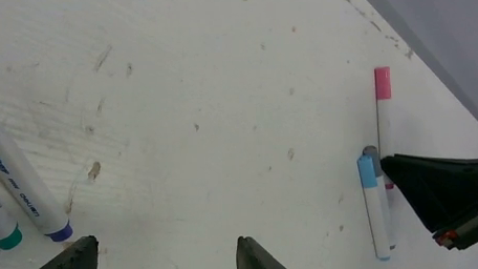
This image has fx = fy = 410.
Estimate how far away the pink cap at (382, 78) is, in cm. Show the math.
True span ≈ 3.0 cm
Edge pixels: (381, 67), (384, 98)
Span in the image = √((384 − 381)² + (98 − 67)²) = 31 px
Distance from the camera = focal length × true span ÷ span in the image = 410 × 3.0 ÷ 31 = 39.7 cm
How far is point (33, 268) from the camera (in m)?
0.183
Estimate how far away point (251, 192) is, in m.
0.279
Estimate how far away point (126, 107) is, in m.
0.208
